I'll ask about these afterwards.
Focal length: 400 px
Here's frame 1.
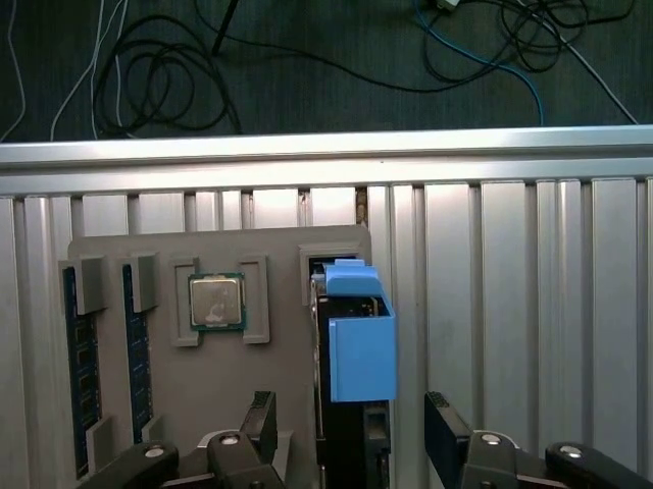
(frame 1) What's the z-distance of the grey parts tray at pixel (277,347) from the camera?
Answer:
It's 27.6 centimeters away.
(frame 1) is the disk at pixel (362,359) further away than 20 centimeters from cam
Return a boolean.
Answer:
False
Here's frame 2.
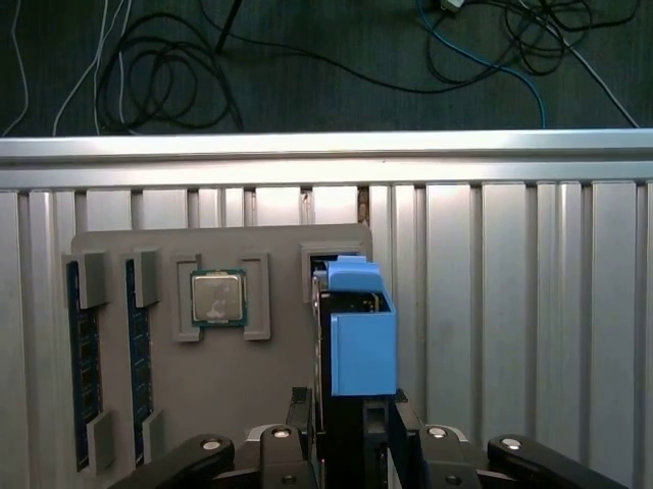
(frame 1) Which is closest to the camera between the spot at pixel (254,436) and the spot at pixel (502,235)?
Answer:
That's the spot at pixel (254,436).
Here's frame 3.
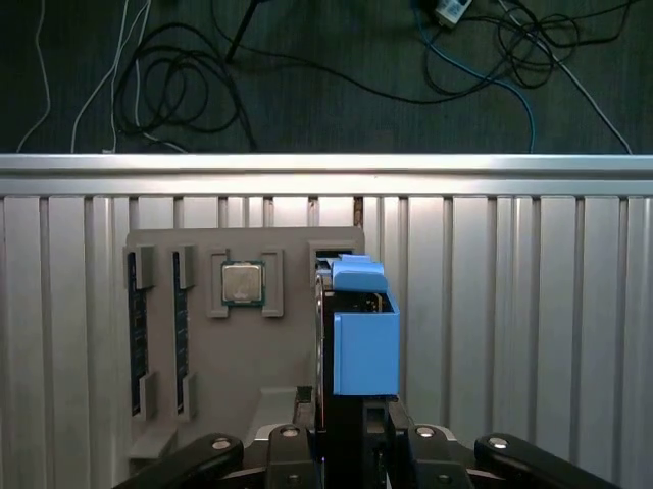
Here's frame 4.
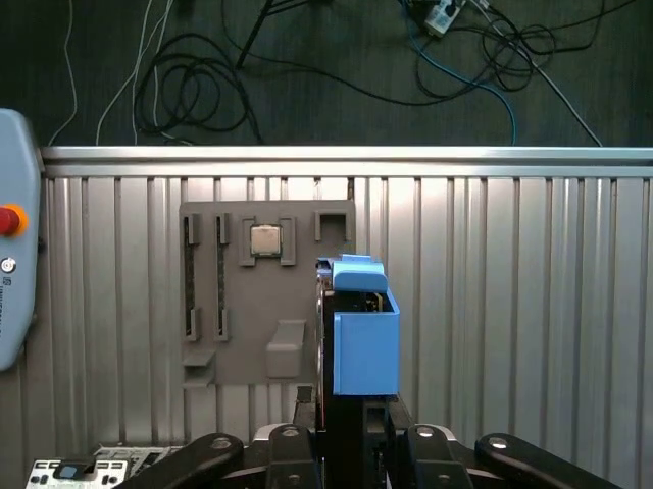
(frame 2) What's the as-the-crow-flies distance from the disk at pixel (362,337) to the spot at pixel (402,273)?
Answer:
~17.0 centimeters
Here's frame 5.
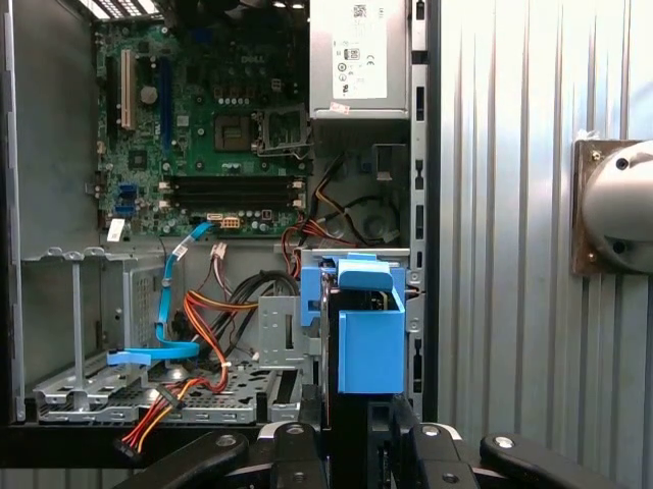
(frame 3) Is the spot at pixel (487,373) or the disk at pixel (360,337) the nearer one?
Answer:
The nearer one is the disk at pixel (360,337).
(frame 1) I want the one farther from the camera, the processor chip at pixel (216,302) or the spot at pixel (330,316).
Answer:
The processor chip at pixel (216,302), by depth.
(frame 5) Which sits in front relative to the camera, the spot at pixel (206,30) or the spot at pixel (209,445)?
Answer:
The nearer one is the spot at pixel (209,445).
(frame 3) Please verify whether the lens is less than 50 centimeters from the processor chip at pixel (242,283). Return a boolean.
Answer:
True
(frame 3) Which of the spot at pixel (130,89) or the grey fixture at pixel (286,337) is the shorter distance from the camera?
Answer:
The grey fixture at pixel (286,337) is nearer.
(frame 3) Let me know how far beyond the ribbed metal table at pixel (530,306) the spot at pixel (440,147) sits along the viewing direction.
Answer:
Roughly 84.0 centimeters farther from the camera.
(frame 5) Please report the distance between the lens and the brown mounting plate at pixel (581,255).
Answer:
Roughly 47.3 centimeters from the viewpoint.
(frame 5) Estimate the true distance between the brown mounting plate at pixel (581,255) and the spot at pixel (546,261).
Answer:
Best guess: 3.9 centimeters.
